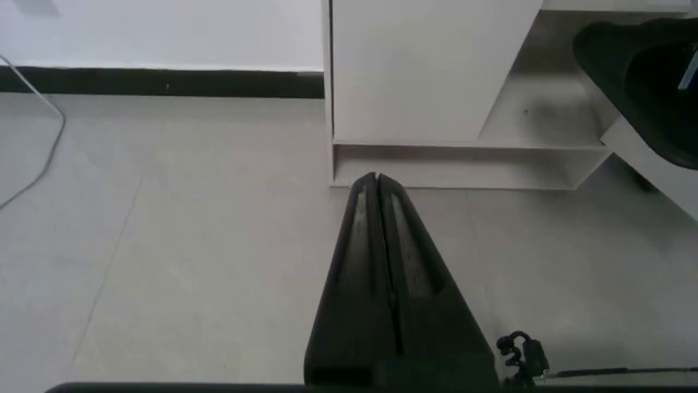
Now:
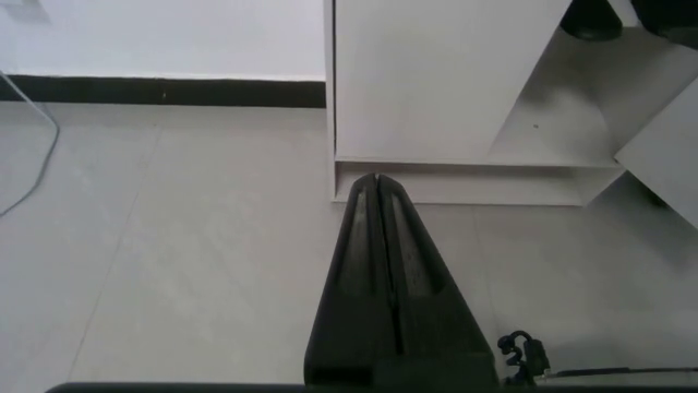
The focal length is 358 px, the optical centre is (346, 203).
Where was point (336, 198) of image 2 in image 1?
[334, 182]
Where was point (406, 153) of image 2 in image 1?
[400, 136]
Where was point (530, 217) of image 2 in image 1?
[522, 200]
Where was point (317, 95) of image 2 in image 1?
[316, 85]
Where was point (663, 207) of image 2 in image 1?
[653, 192]
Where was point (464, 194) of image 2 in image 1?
[457, 179]
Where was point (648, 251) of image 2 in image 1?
[635, 231]
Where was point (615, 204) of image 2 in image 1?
[604, 187]
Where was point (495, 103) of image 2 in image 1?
[484, 85]
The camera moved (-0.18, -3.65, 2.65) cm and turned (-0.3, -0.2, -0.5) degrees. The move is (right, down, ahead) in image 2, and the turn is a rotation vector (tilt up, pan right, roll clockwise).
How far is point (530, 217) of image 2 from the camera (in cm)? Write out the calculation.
Same point in image 1: (522, 200)
Lens distortion: small
Corrected for the turn = (522, 200) rotated by (0.3, 0.2, 0.5) degrees = (524, 200)
Disparity in y = 200 - 217 = -17 px
Pixels from centre = 200 - 203 = -3 px
Depth = (focal length * move down - pixels from centre * move ahead) / disparity = (358 * (-3.65) - (-3) * 2.65) / (-17) = (-1306.7 - (-7.95)) / (-17) = -1298.75 / (-17) = 76.4 cm
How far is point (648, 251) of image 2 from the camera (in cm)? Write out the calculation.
Same point in image 1: (635, 231)
Lens distortion: small
Corrected for the turn = (635, 231) rotated by (0.3, 0.2, 0.5) degrees = (637, 232)
Disparity in y = 232 - 251 = -19 px
Pixels from centre = 232 - 203 = 29 px
Depth = (focal length * move down - pixels from centre * move ahead) / disparity = (358 * (-3.65) - 29 * 2.65) / (-19) = (-1306.7 - 76.85) / (-19) = -1383.55 / (-19) = 72.8 cm
